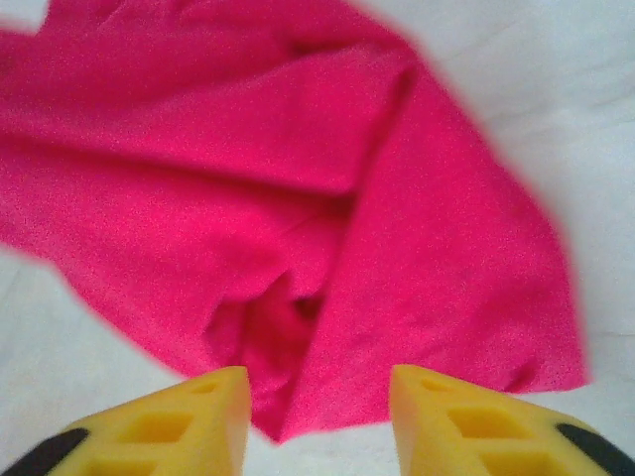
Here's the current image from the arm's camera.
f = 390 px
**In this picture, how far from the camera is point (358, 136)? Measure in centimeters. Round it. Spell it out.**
eighteen centimetres

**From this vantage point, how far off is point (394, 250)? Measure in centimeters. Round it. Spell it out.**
nineteen centimetres

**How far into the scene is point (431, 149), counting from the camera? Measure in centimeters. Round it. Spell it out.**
nineteen centimetres

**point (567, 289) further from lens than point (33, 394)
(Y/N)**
N

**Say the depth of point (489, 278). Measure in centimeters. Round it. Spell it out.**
eighteen centimetres

